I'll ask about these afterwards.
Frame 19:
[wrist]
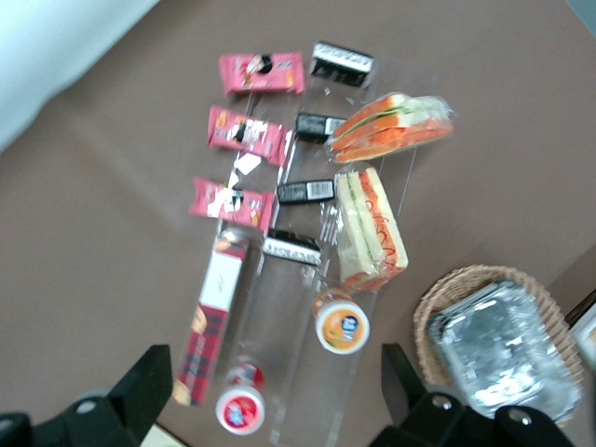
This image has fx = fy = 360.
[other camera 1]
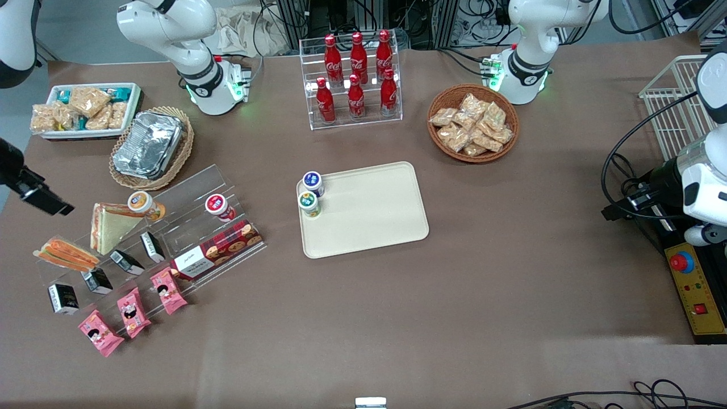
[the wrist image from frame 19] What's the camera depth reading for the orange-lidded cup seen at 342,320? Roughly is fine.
38 cm
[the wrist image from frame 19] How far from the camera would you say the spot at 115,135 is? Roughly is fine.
58 cm
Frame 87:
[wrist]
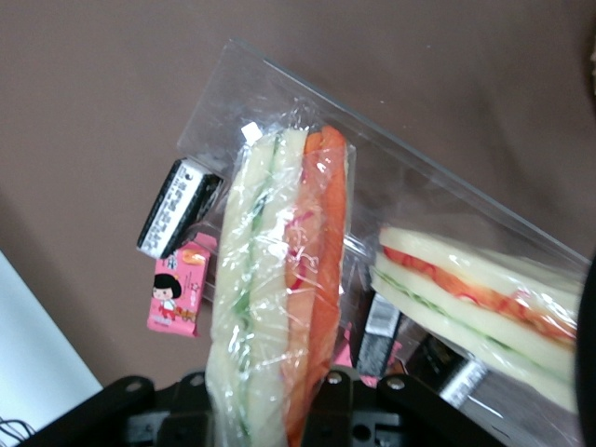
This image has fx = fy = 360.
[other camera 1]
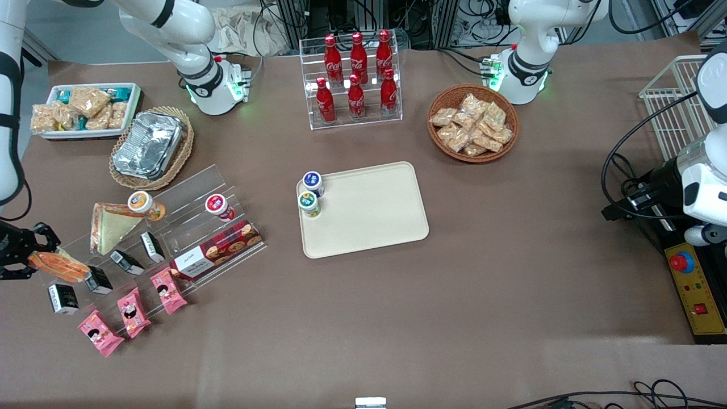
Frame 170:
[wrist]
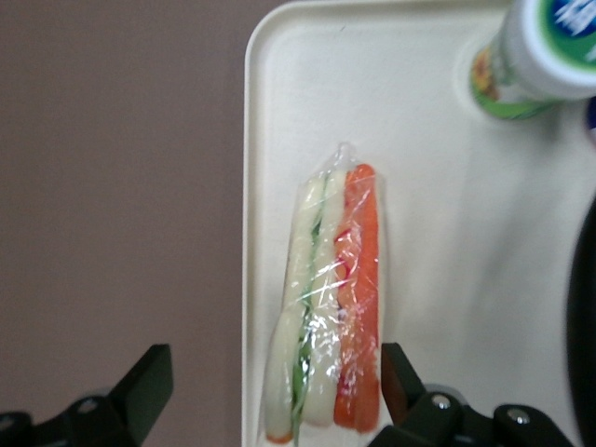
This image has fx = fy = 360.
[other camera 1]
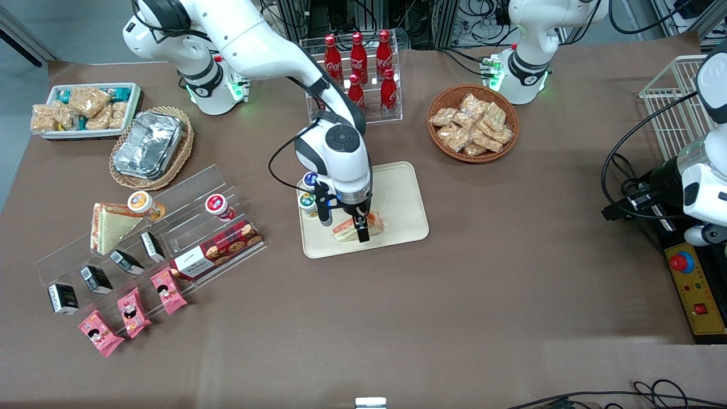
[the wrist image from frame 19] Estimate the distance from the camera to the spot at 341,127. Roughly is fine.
43 cm
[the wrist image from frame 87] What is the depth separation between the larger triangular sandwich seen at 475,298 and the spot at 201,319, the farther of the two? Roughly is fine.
25 cm
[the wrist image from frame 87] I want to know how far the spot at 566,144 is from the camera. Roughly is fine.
35 cm
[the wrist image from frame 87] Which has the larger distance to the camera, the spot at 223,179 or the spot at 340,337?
The spot at 340,337
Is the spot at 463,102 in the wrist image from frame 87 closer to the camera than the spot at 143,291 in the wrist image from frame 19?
Yes
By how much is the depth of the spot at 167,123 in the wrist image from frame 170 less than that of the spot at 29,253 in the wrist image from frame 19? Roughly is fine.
34 cm
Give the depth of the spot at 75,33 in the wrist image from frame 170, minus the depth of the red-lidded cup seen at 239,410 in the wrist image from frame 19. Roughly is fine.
-19 cm
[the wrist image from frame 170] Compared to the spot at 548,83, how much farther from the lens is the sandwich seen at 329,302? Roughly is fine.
4 cm
